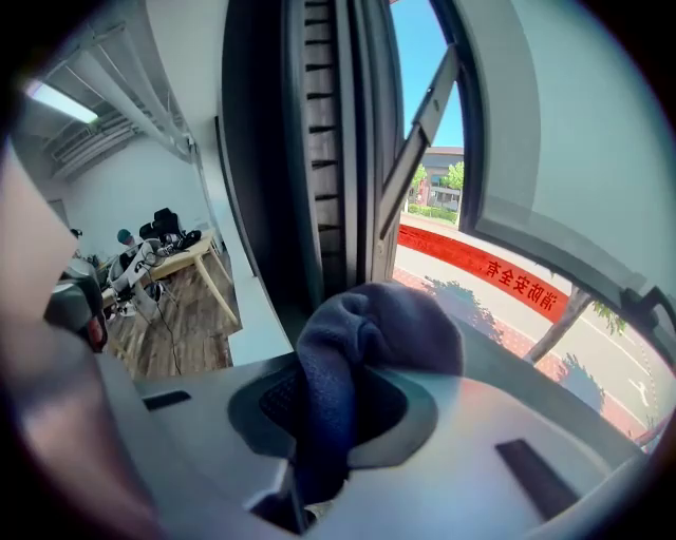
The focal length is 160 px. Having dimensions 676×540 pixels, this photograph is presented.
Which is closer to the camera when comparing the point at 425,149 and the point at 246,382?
the point at 246,382

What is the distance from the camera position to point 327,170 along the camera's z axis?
0.060 metres

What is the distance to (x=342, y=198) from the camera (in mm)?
67

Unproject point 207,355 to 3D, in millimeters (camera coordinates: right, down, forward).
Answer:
(-1229, 789, 1134)

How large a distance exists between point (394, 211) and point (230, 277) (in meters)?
2.451

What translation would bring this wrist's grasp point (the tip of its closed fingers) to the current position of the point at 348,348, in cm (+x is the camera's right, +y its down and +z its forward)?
(1.2, -1.2, -2.7)

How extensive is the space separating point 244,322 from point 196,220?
1927mm

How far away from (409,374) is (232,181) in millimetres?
130

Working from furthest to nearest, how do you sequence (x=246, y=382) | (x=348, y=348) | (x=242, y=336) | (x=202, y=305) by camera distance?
(x=202, y=305), (x=242, y=336), (x=348, y=348), (x=246, y=382)

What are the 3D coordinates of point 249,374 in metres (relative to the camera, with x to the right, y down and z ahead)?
(-0.044, 0.050, 0.064)

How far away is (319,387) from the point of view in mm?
71

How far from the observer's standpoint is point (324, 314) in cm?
9.0

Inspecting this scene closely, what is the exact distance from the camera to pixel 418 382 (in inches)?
2.37

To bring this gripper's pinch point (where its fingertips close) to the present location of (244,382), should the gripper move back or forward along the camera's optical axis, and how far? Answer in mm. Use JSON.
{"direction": "back", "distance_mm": 50}

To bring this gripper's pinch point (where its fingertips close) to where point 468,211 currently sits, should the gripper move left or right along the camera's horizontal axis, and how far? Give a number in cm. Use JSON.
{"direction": "right", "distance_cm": 24.4}

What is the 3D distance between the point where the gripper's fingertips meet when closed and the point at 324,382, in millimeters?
35

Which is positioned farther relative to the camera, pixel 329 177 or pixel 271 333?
pixel 271 333

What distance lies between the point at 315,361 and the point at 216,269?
287.4cm

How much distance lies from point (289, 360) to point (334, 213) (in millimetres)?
85

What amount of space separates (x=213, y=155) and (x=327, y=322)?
8.909 feet

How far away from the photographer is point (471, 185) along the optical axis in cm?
20.1

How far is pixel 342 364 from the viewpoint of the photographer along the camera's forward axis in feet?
0.251

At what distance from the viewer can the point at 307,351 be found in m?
0.078

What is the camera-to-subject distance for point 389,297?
0.095 metres

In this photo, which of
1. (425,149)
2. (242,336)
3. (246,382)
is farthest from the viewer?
(242,336)

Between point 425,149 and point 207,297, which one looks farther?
point 207,297

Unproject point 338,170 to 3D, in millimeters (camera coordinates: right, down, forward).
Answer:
(0, -43, 61)
